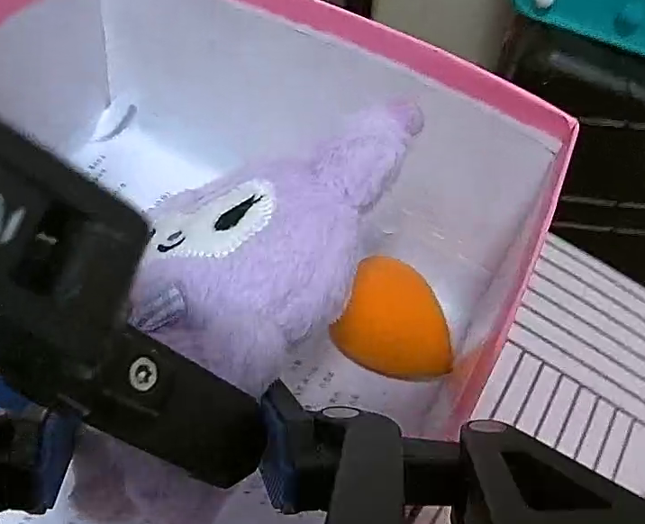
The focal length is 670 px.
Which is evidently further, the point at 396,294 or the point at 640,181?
the point at 640,181

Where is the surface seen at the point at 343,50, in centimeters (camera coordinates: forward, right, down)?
(22.3, 0.9, -7.1)

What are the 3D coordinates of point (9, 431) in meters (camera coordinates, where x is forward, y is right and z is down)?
(0.103, -0.052, 0.030)

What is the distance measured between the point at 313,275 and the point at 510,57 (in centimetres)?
68.1

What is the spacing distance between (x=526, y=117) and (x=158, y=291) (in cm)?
13.2

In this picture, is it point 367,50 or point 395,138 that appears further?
point 367,50

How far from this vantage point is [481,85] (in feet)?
0.679

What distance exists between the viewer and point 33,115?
252 mm

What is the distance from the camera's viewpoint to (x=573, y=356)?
0.278 meters

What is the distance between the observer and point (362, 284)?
242 millimetres

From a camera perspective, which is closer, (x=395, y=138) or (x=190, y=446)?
(x=190, y=446)

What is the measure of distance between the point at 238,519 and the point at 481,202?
0.135m

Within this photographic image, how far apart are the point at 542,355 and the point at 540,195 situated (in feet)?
0.298

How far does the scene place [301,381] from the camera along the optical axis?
0.813ft

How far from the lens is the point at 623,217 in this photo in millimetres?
775

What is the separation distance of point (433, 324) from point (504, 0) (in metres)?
0.763

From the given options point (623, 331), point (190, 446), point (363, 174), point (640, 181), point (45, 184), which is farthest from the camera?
point (640, 181)

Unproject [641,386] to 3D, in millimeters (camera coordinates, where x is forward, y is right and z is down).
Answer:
(273, 146, 55)

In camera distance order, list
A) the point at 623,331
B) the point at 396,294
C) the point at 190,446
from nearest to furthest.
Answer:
the point at 190,446 < the point at 396,294 < the point at 623,331

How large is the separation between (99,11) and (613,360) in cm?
27.0

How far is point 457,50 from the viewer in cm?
94.6

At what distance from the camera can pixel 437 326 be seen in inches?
9.35

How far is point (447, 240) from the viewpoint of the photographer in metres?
0.251
